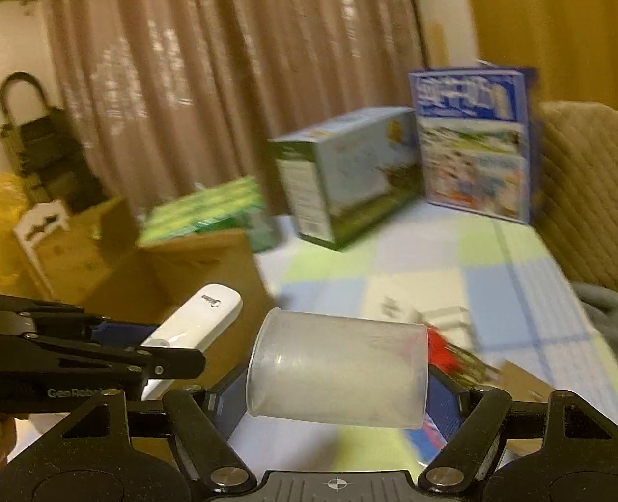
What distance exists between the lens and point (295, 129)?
5.262ft

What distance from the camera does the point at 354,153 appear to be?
623mm

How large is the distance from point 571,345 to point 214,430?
1.381ft

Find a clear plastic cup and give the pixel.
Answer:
[338,370]

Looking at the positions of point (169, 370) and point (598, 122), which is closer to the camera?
point (169, 370)

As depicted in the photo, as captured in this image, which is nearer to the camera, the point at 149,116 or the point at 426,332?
the point at 426,332

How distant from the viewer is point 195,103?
158.2cm

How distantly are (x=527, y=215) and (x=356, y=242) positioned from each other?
0.320 m

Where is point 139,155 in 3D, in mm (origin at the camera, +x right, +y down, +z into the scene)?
(-890, -511, 1744)

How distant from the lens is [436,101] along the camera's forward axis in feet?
1.987

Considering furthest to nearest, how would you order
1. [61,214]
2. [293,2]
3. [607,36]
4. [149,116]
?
1. [149,116]
2. [61,214]
3. [293,2]
4. [607,36]

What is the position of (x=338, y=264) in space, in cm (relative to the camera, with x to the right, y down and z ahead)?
(5.0, 2.2, 62.2)

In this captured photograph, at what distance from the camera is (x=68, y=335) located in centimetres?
19.9

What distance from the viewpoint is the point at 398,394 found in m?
0.120

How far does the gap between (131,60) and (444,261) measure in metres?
1.744

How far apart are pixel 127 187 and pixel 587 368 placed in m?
2.093

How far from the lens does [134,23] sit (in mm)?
1414

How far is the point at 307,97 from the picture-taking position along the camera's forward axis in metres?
1.506
